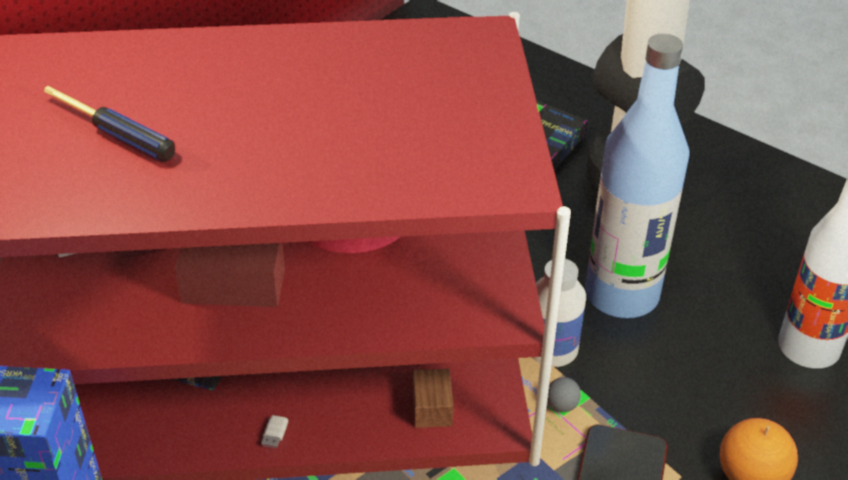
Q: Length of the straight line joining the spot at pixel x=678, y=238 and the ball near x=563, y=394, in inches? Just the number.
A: 11.1
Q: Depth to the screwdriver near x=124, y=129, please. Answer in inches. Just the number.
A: 35.5
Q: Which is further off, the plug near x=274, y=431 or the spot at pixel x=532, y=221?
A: plug near x=274, y=431
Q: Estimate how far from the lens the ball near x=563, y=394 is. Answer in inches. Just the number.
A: 42.9
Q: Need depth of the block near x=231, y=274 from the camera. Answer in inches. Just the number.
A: 37.9
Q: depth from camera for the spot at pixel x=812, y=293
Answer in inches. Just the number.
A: 43.2
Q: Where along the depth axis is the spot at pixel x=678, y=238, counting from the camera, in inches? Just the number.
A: 50.6
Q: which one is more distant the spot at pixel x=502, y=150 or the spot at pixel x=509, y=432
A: spot at pixel x=509, y=432
